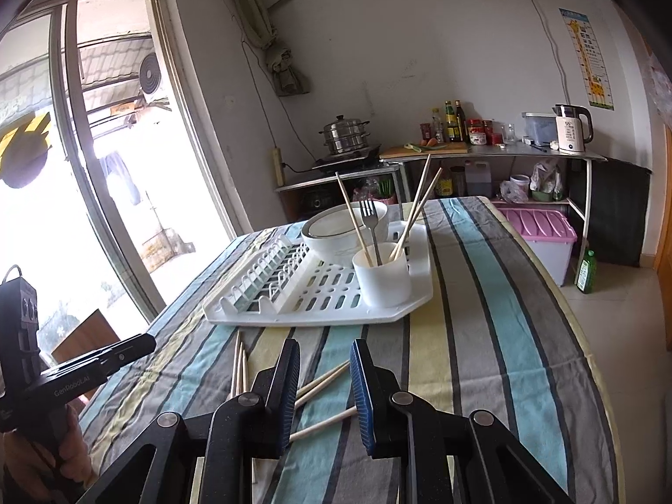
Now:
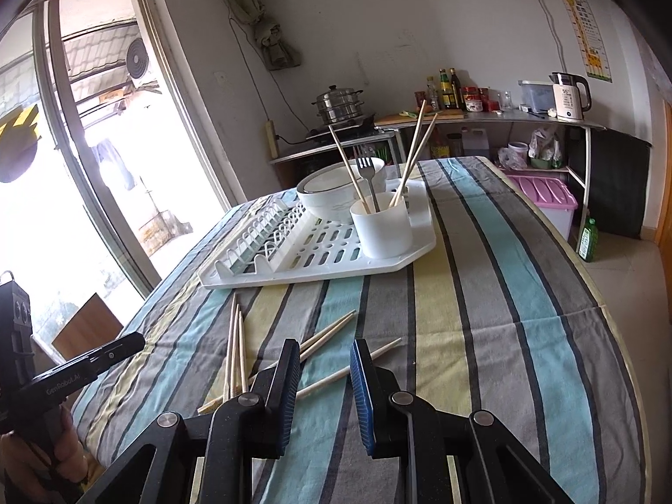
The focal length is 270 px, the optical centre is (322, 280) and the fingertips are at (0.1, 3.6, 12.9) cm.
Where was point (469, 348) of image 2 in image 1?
[456, 399]
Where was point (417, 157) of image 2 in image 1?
[419, 209]
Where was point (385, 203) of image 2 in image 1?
[386, 254]
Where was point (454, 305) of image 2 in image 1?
[446, 356]
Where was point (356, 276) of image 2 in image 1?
[355, 324]
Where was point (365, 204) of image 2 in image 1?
[367, 255]
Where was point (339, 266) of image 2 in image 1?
[339, 313]
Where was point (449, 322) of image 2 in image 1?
[440, 374]
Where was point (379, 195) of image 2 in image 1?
[381, 245]
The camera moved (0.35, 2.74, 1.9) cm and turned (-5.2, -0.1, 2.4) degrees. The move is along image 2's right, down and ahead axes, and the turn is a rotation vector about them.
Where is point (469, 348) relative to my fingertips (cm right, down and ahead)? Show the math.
In image 1: (456, 399)
Lens distortion: too large to triangulate
Depth ≈ 20.0 cm
Right of the camera ≈ 12.6 cm
Down from the camera ≈ 5.8 cm
From the fingertips = (right, down, depth) − fingertips = (12.6, 5.8, 20.0) − (0.1, 3.6, 12.9) = (12.5, 2.2, 7.1) cm
Between the fingers? no
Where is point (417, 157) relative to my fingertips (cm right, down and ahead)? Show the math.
In image 1: (419, 209)
Lens distortion: too large to triangulate
Depth ≈ 27.4 cm
Right of the camera ≈ 10.9 cm
Down from the camera ≈ -14.1 cm
From the fingertips = (right, down, depth) − fingertips = (10.9, -14.1, 27.4) − (0.1, 3.6, 12.9) = (10.8, -17.7, 14.5) cm
Between the fingers? no
